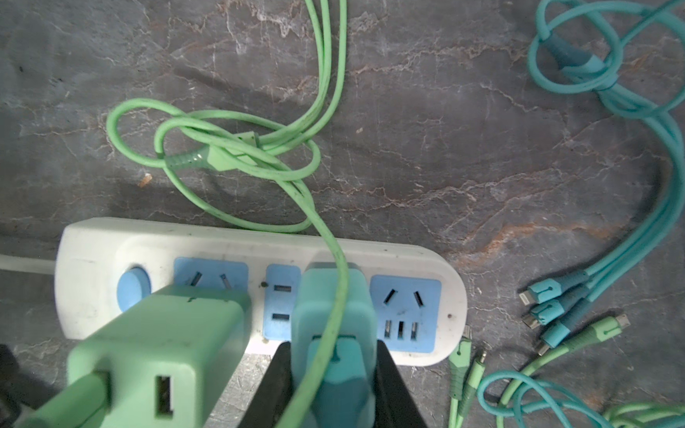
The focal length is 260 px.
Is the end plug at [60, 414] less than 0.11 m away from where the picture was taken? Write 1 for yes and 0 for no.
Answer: 1
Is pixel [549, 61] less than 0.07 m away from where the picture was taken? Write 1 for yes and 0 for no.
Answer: 0
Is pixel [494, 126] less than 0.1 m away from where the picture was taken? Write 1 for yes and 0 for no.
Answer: 0
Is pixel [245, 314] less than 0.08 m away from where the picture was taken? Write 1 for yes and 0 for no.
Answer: 0
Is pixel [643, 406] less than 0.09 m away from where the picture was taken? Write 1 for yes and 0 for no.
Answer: 0
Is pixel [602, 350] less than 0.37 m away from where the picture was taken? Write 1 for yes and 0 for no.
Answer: 1
